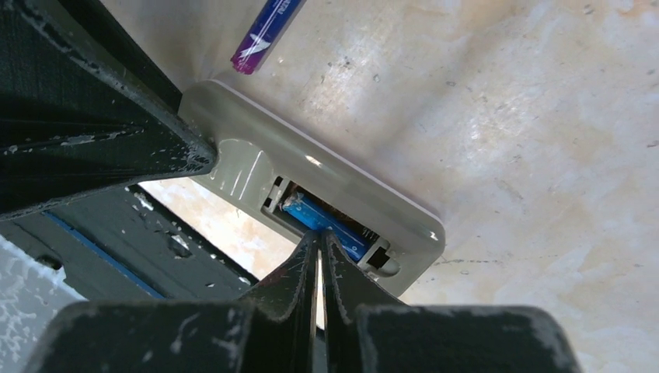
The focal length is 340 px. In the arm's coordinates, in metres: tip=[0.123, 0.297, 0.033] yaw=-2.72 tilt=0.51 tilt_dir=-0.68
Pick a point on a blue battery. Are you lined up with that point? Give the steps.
Blue battery: at (298, 205)
Spot straight below the gripper: (332, 212)
Offset right in the image ≈ -0.010 m
Offset up in the image ≈ 0.013 m
Image right, in the arm's axes = (cos(yaw), sin(yaw)) = (cos(-2.72), sin(-2.72)) = (-0.912, -0.409)
Image up, in the arm's axes = (-sin(yaw), cos(yaw)) = (0.409, -0.912)
Move = offset right × image right + offset up × image up = -0.010 × (-0.912, -0.409) + 0.013 × (0.409, -0.912) = (0.014, -0.008) m
Goal = tip + move = (0.123, 0.297) + (0.014, -0.008) = (0.137, 0.289) m
Length of the move = √(0.014² + (-0.008)²) = 0.016 m
Lined up (within 0.02 m)? 0.016 < 0.02, so yes
